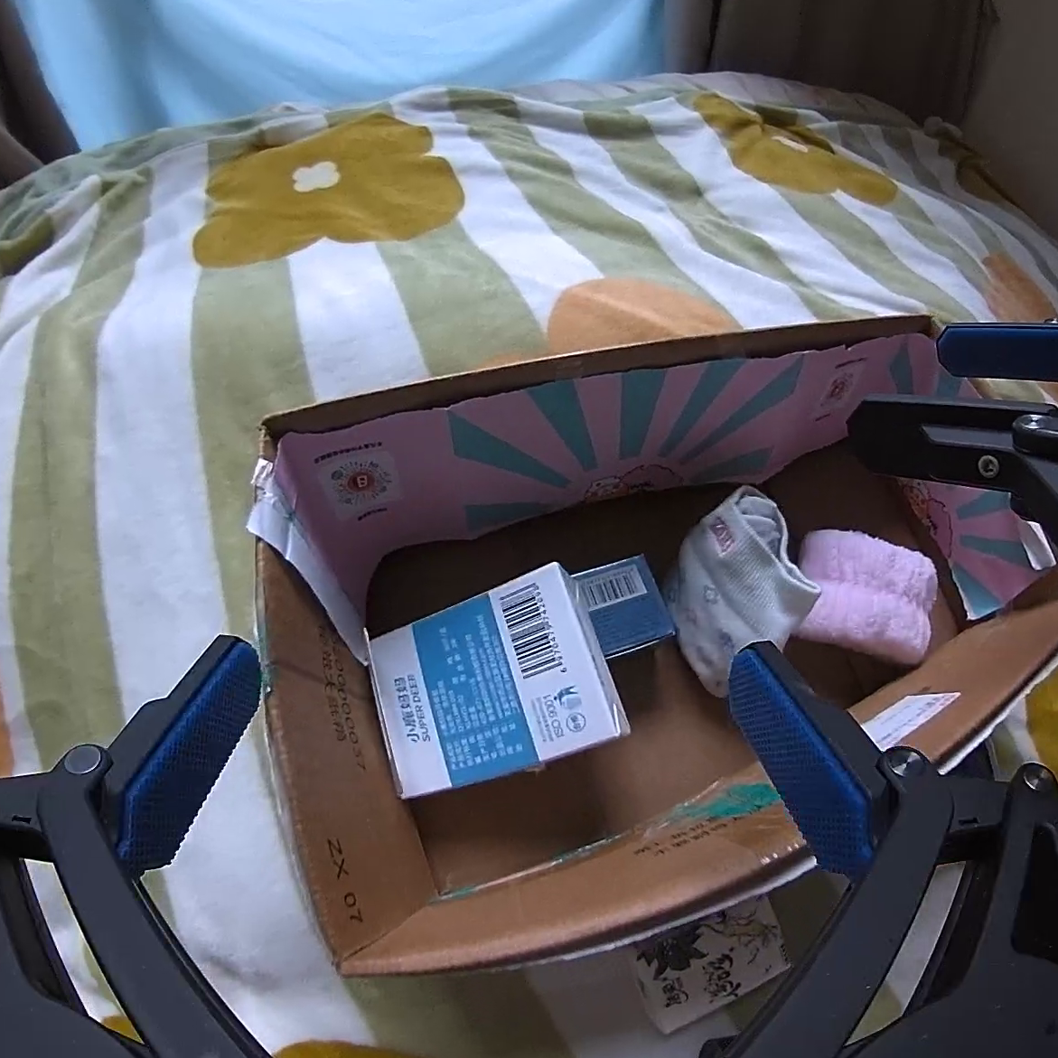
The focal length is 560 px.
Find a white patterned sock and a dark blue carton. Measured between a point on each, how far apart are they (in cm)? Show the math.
White patterned sock: pixel (732, 593), depth ≈ 21.2 cm
Dark blue carton: pixel (623, 611), depth ≈ 21.5 cm
Offset in the image plane ≈ 4.6 cm
Depth offset = 21.5 - 21.2 = 0.3 cm
Total distance = √(offset in the image plane² + depth offset²) = √(4.6² + 0.3²) = 4.6 cm
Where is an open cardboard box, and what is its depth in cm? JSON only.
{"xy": [307, 800], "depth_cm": 12.4}
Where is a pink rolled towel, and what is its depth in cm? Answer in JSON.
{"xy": [871, 597], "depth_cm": 20.5}
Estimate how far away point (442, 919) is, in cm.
12.8
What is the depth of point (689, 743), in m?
0.21
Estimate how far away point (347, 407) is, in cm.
18.4
